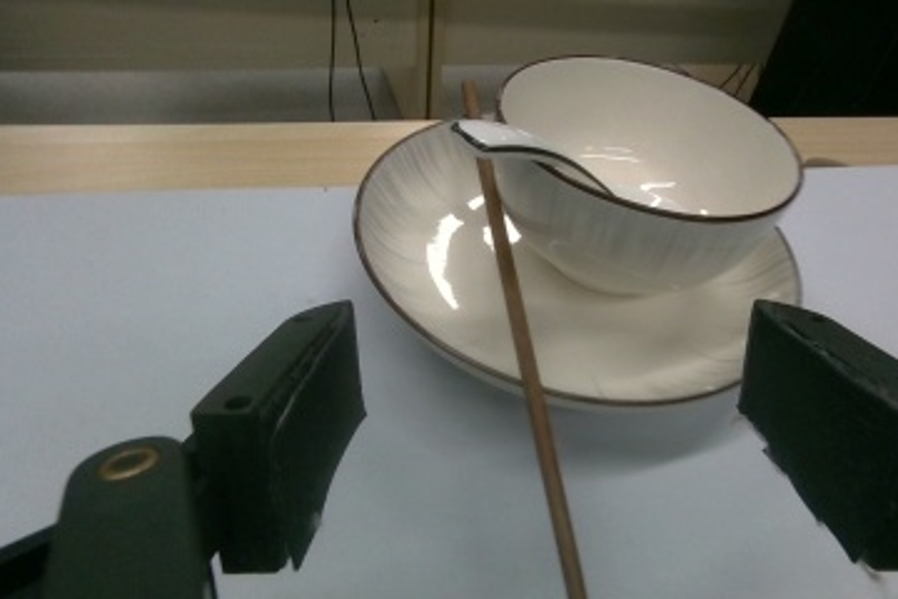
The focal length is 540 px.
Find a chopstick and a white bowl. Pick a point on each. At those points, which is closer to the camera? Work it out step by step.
Chopstick: at (540, 443), depth ≈ 15.3 cm
White bowl: at (694, 160), depth ≈ 23.4 cm
Compare the depths: 15.3 < 23.4
Closer: chopstick
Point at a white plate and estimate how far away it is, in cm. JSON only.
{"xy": [632, 353], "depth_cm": 21.1}
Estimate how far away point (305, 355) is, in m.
0.077
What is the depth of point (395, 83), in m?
1.349
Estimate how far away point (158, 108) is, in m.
1.185
